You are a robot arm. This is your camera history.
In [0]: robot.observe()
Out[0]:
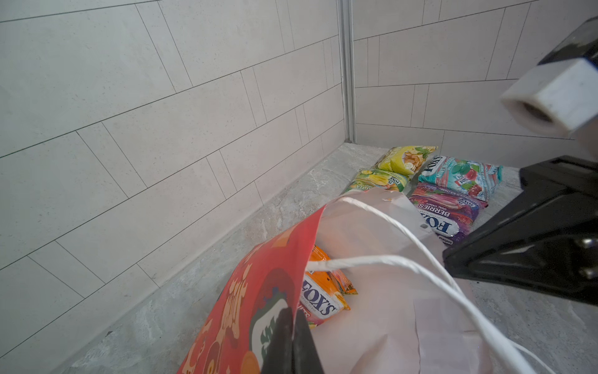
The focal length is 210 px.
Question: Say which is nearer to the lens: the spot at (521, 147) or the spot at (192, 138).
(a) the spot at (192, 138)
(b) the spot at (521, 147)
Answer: (a)

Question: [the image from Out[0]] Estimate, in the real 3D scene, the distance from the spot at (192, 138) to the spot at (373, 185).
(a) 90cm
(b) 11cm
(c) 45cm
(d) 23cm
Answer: (c)

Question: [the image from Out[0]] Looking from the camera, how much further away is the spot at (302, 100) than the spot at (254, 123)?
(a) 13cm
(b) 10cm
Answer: (b)

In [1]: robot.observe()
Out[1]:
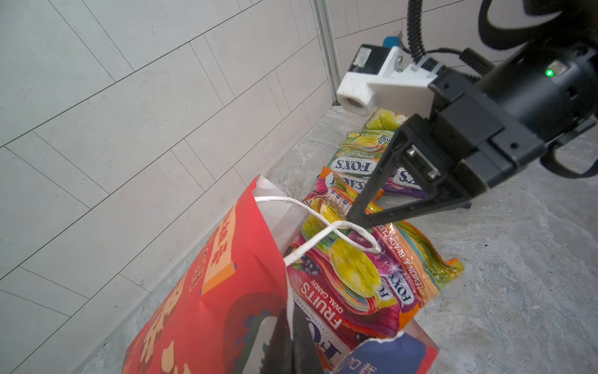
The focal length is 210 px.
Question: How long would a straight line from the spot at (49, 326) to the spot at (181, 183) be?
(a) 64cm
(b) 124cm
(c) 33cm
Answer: (c)

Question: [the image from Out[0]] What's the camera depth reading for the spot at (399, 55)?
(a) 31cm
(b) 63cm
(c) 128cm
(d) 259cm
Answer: (b)

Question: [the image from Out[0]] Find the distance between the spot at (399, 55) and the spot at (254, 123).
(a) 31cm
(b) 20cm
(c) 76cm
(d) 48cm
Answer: (d)

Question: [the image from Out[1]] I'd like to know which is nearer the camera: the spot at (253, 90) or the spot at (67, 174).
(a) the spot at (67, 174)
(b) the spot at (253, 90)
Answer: (a)

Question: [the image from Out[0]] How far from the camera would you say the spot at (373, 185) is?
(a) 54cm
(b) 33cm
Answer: (a)

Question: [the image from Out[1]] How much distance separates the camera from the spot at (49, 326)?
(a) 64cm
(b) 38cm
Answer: (b)

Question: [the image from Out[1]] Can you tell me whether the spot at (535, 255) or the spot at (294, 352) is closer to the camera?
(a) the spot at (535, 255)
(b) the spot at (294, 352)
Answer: (b)

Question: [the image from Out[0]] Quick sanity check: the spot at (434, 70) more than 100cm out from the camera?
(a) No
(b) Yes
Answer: (a)

